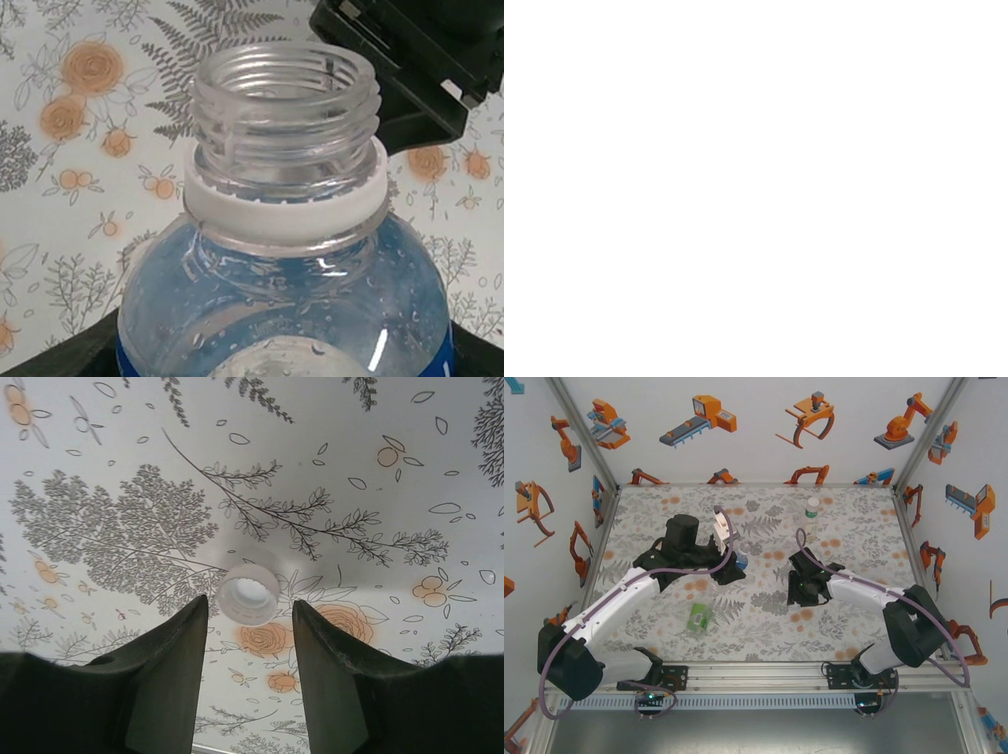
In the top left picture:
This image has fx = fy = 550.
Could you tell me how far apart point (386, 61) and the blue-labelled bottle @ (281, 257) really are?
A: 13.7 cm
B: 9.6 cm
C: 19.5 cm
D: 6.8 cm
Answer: C
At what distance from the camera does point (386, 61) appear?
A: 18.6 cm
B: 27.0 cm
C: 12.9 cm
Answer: B
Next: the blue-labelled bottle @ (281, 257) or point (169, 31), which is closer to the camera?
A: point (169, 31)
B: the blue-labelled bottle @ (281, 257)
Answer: B
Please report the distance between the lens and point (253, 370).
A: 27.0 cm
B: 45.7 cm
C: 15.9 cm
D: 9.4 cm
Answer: D
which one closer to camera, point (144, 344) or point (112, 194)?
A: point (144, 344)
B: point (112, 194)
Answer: A
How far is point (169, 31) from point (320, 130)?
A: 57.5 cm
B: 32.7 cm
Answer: B
